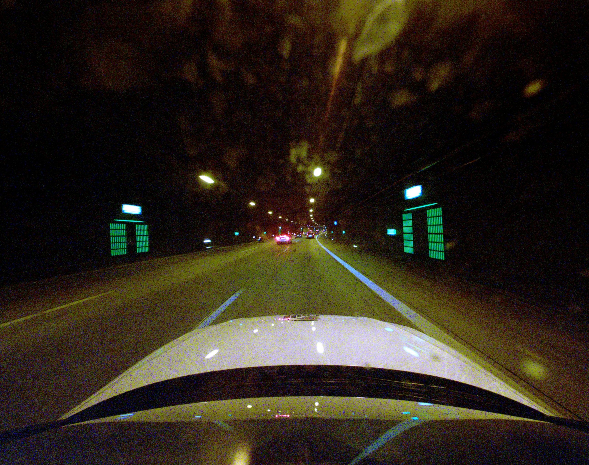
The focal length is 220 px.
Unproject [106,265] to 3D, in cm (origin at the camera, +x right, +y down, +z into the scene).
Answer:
(-908, 160, 1039)

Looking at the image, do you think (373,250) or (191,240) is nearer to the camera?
(373,250)

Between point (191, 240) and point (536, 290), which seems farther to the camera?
point (191, 240)

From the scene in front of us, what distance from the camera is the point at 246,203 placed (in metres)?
24.6

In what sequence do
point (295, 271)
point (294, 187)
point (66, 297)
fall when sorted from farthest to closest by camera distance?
point (294, 187) > point (295, 271) > point (66, 297)

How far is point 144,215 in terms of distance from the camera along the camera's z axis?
1454 centimetres

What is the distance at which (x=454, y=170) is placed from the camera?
7815mm

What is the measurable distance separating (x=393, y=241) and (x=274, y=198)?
42.0ft

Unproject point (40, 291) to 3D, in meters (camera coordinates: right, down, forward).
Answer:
(-6.99, 1.60, 5.95)

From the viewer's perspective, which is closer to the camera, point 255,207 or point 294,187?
point 294,187

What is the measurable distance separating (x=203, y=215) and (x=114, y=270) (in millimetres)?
14439

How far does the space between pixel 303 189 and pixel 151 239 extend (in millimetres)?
11788

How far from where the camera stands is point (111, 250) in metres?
12.0

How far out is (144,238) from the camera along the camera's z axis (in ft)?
47.6

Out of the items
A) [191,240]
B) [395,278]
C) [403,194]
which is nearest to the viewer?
[395,278]

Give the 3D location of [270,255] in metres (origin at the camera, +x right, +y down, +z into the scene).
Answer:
(-1.88, 1.60, 14.49)

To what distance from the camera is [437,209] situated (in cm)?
912

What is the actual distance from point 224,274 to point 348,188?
46.6ft

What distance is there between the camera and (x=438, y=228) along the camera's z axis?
9.15m

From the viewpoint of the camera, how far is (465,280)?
252 inches

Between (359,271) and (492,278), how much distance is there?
3.81 metres

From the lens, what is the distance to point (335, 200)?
26.3 metres

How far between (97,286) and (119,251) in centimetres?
737
